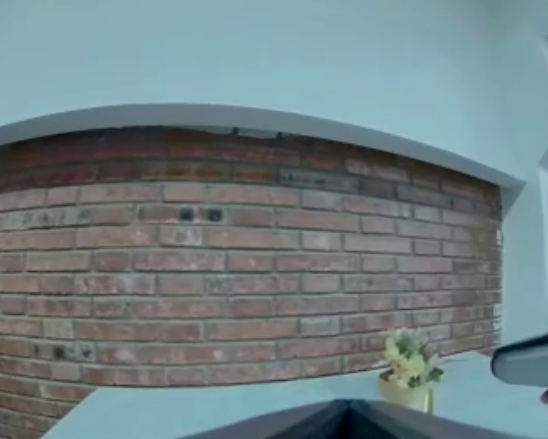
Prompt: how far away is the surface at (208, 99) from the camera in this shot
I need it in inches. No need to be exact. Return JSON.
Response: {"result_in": 23}

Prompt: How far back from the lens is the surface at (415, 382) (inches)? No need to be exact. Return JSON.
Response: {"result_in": 16}

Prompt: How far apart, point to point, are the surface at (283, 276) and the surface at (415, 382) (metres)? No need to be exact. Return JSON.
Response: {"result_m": 0.42}

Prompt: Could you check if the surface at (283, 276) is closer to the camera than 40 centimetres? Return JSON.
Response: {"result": false}

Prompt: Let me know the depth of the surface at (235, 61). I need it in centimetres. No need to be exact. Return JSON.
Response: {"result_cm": 62}

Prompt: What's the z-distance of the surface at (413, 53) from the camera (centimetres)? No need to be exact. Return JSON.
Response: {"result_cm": 69}

